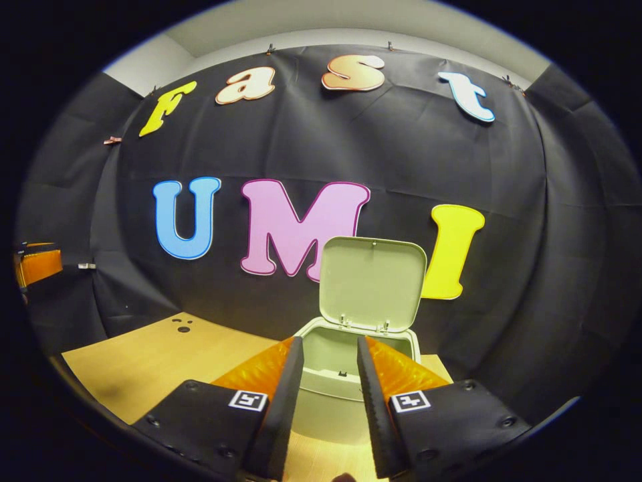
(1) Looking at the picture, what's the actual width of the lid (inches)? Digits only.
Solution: 7.8
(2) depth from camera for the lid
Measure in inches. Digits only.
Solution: 15.3
